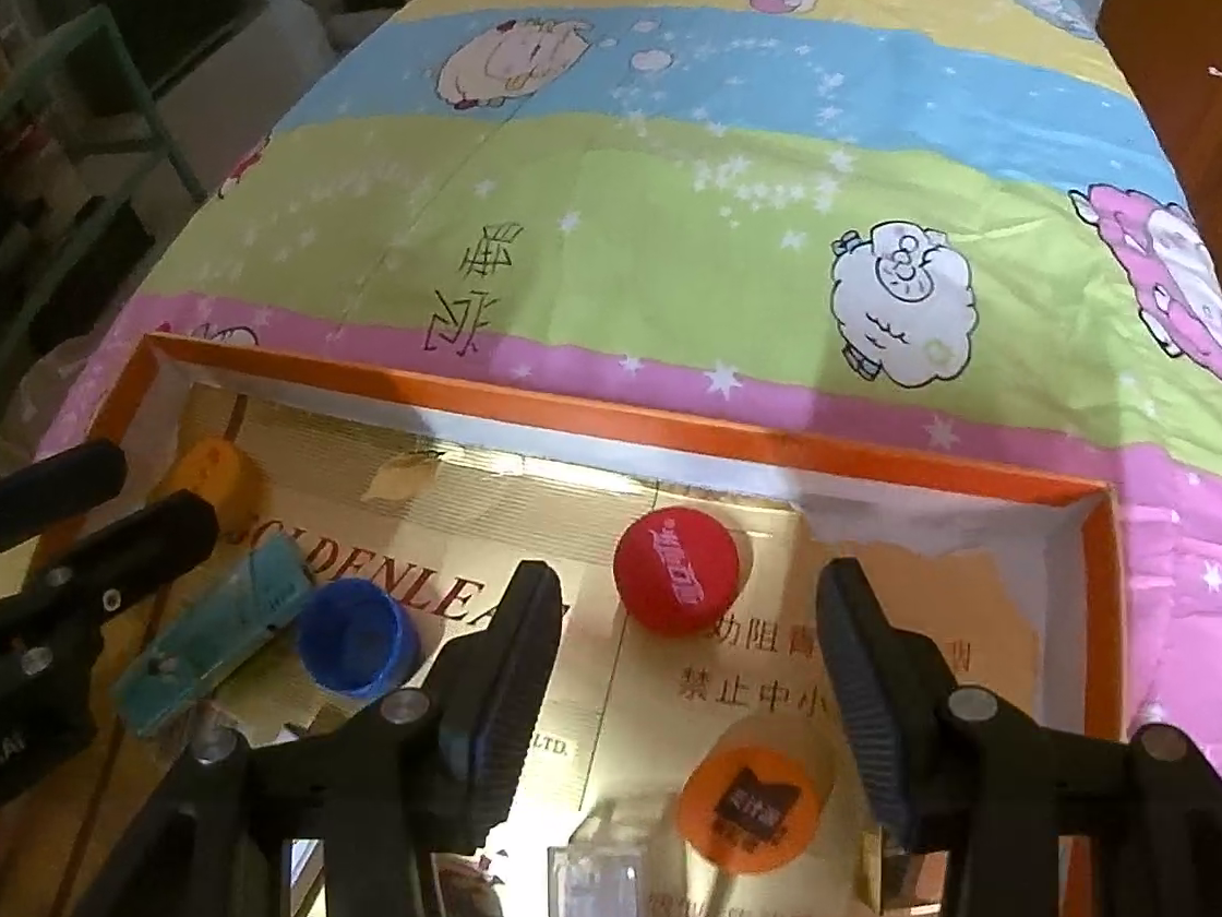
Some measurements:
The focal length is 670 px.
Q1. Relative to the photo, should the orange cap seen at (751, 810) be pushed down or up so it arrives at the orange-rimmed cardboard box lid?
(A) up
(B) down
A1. A

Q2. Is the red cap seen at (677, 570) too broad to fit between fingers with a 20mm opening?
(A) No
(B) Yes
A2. B

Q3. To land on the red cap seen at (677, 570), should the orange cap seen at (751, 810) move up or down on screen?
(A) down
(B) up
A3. B

